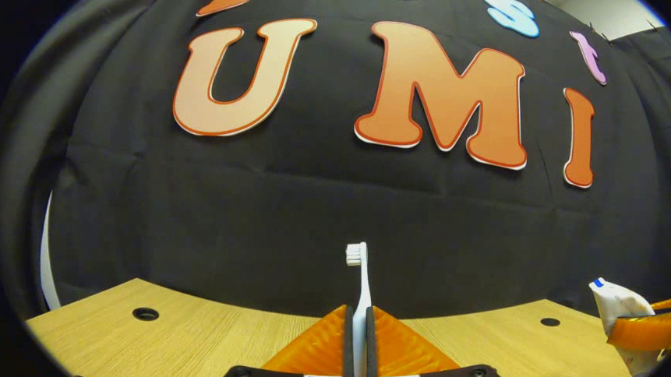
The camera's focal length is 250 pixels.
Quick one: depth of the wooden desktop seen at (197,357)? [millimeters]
252 millimeters.
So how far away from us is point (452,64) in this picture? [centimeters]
42.7 centimeters.
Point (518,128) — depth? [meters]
0.426 meters.
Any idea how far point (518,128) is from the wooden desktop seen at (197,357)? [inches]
30.7 inches.
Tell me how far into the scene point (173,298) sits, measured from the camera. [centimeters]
42.0 centimeters.
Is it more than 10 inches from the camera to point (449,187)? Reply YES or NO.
YES.
